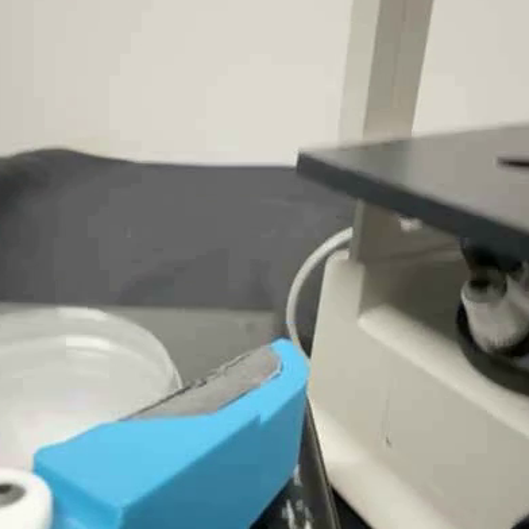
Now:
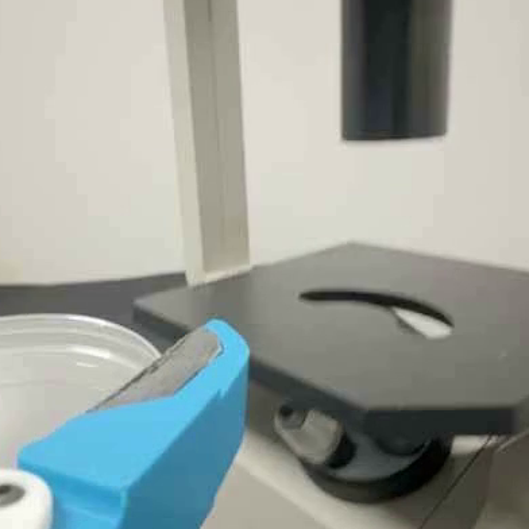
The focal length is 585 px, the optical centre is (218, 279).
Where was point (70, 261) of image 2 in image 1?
[164, 140]
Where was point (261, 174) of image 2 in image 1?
hidden
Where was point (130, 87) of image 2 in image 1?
out of view
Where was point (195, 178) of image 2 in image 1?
[375, 19]
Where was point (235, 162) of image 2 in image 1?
[423, 6]
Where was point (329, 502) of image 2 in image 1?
[497, 392]
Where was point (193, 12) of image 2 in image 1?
out of view
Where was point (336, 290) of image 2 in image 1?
out of view
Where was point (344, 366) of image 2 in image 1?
out of view
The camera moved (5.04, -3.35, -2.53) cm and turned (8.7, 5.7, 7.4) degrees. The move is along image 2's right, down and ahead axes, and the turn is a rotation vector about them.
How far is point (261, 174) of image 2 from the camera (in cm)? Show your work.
Match in image 1: hidden, so can't triangulate
Estimated depth ~ 93.2 cm
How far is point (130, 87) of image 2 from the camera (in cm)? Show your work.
Match in image 1: out of view, so can't triangulate
Estimated depth ~ 99.2 cm
